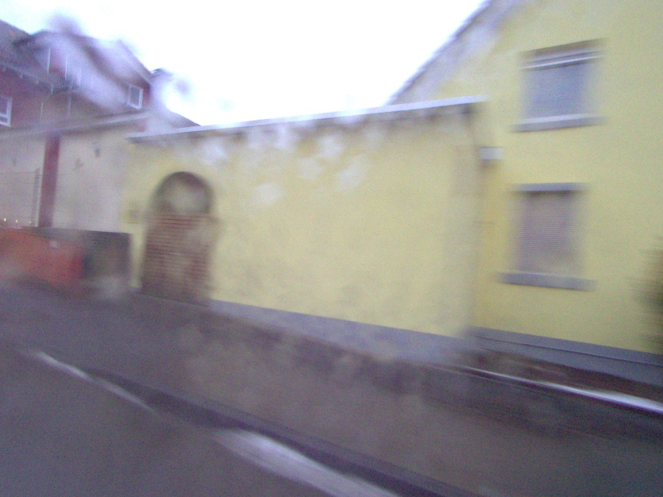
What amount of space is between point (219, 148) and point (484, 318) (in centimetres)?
598

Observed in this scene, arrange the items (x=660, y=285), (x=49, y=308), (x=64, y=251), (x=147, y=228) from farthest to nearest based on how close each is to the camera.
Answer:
(x=147, y=228) → (x=64, y=251) → (x=49, y=308) → (x=660, y=285)

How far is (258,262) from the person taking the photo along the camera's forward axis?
305 inches

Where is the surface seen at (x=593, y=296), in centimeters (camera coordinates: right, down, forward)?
(423, 75, 698)

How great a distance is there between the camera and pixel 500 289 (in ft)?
25.2

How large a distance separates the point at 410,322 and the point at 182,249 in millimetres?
4901

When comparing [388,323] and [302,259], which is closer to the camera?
[388,323]

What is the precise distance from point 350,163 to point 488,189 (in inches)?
108

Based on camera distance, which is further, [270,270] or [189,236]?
[189,236]

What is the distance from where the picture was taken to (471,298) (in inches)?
279

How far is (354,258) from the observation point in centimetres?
693

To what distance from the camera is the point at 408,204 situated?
6.58 metres

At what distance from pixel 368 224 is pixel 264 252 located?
2077mm

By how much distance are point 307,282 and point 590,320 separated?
4.68 meters

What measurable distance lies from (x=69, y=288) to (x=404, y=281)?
6.57m

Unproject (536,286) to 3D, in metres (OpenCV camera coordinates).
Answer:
(3.54, 0.64, 7.39)

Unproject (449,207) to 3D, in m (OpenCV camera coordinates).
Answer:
(1.75, -0.58, 6.31)

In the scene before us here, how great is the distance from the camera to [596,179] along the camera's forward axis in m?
7.07

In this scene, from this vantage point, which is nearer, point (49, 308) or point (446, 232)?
point (446, 232)

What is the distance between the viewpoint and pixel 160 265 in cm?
866

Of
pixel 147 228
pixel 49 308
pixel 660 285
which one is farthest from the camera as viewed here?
pixel 147 228

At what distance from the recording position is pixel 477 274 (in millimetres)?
7637

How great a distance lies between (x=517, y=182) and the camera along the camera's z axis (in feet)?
25.1
